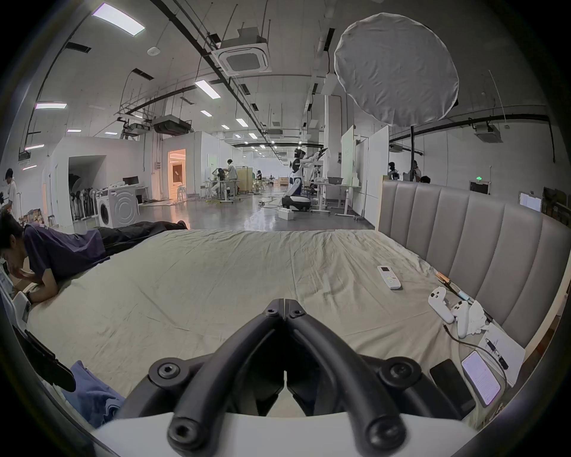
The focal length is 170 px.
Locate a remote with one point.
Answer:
(388, 275)

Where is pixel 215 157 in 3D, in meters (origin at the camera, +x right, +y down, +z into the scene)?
(-3.300, -3.311, 7.020)

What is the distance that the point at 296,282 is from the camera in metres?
0.528

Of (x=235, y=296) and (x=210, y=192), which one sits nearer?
(x=235, y=296)

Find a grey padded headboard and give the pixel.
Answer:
(463, 232)

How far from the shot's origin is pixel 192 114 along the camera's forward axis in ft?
18.588

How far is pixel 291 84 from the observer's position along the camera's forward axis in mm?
5031

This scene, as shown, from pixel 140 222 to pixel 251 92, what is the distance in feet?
24.143

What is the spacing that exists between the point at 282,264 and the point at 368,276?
32.3 centimetres

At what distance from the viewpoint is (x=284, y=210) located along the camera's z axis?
11.017ft

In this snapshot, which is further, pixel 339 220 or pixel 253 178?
pixel 253 178

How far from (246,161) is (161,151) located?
417.3cm

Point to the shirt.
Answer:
(91,398)

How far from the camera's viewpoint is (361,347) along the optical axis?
27.8cm

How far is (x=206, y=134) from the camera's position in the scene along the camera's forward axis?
20.566 feet

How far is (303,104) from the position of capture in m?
6.074

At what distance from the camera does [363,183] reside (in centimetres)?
337.8

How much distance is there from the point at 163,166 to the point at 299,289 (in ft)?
27.800

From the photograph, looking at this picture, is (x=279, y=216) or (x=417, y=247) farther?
(x=279, y=216)

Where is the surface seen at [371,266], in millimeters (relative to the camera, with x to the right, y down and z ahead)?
(338, 149, 604)
